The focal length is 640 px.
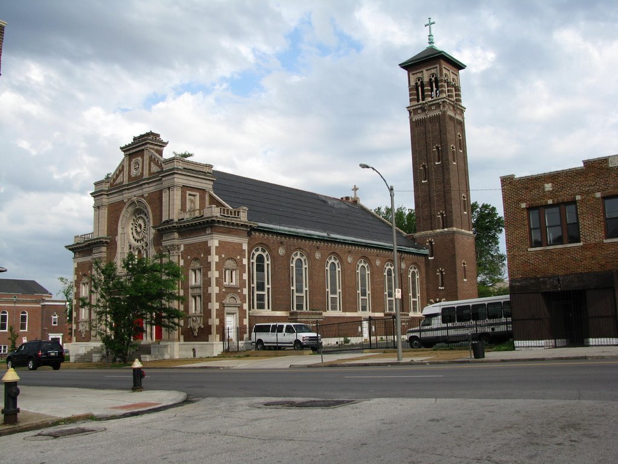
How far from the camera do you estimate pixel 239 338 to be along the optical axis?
4303 centimetres

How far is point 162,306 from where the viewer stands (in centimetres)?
4084

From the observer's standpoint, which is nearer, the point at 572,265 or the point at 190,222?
the point at 572,265

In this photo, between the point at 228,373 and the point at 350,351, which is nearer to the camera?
the point at 228,373

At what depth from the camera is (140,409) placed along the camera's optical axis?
14000 millimetres

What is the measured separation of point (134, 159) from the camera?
50219mm

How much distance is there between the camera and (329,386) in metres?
16.8

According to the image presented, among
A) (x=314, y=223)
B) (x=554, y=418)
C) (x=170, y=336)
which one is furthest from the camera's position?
(x=314, y=223)

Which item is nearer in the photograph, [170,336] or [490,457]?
[490,457]

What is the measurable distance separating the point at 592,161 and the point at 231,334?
25258 millimetres

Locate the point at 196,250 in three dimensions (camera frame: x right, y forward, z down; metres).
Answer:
(-7.69, 43.91, 1.26)

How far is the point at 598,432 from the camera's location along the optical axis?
27.8ft

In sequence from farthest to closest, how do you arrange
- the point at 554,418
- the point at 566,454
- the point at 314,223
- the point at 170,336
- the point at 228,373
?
the point at 314,223 → the point at 170,336 → the point at 228,373 → the point at 554,418 → the point at 566,454

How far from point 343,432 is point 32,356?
3267 cm

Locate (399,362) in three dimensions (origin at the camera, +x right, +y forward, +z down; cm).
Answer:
(355, 2531, 515)

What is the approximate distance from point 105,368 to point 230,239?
11883mm

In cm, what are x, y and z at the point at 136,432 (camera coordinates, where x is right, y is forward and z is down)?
(-296, 1105, 345)

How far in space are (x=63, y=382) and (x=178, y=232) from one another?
22.0m

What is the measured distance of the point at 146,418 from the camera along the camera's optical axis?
1287 centimetres

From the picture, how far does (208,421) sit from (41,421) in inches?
128

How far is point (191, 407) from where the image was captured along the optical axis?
14.5 meters

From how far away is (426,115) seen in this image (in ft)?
214

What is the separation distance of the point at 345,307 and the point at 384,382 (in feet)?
122
